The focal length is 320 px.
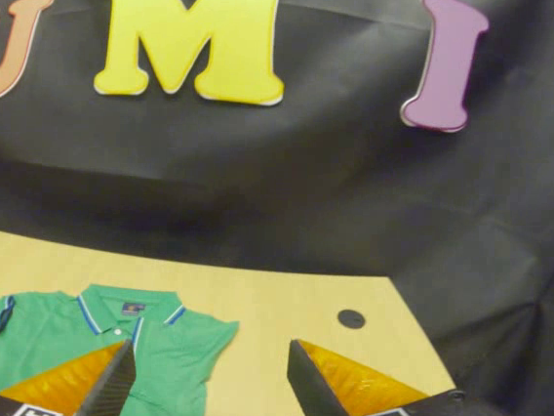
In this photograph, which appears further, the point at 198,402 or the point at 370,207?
the point at 370,207

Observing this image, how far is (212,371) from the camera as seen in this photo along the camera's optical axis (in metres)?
0.357

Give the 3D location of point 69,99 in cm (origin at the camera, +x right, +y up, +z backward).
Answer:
(-38.2, 24.2, -46.6)

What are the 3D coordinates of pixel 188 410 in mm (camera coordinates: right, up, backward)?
(-87, -266, -280)

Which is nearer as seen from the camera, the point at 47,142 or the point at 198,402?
the point at 198,402

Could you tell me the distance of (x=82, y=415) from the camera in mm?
63

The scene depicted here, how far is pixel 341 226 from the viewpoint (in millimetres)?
630

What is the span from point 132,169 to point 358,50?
48.3 centimetres

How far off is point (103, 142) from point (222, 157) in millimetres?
232

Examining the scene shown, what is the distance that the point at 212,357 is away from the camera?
1.222 ft

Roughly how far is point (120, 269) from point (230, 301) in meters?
0.222

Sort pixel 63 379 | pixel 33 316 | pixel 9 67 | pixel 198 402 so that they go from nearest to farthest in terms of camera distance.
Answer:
pixel 63 379
pixel 198 402
pixel 33 316
pixel 9 67

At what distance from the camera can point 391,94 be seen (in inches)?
19.67

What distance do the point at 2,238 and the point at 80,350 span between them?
42.0 centimetres

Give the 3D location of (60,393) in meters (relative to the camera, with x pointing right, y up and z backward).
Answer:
(-0.073, -0.077, -0.073)

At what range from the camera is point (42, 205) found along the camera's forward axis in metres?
0.554

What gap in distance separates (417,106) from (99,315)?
26.22 inches

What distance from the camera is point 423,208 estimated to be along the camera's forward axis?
61.2cm

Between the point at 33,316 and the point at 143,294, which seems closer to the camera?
the point at 33,316

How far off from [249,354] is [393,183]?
0.434m

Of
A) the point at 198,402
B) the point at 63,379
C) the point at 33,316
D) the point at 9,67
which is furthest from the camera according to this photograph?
the point at 9,67

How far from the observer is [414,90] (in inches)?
19.55

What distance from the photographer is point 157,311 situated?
0.441 metres
